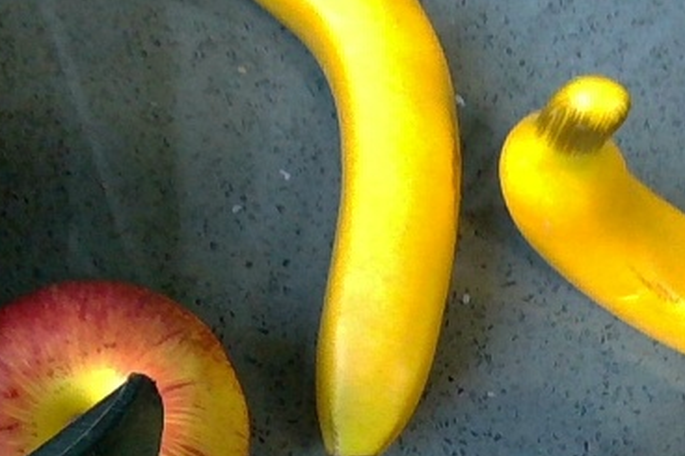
If a tag for the gripper must sit beside it facing away from the apple @ 40,362, should it go on the gripper's right or left side?
Right
From which side should air be blown at the apple @ 40,362 to move it away from the photo's middle, right or left?
Right
